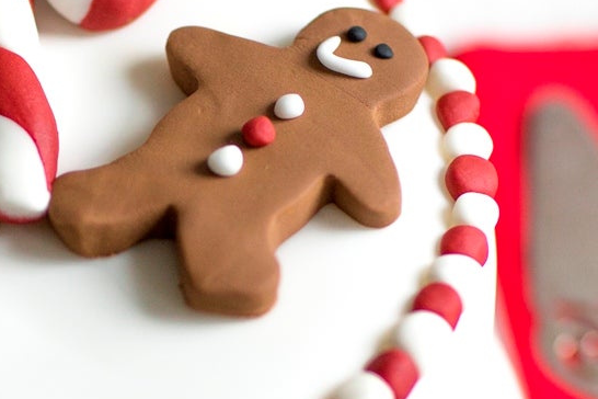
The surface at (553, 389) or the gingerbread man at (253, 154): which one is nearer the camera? It's the gingerbread man at (253, 154).
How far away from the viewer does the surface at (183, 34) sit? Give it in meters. Looks like 0.52 meters.
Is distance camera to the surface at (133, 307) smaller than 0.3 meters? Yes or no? No
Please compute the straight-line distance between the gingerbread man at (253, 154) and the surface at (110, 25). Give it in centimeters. roughly 5 centimeters
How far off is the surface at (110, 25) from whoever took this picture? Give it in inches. It's 21 inches away.
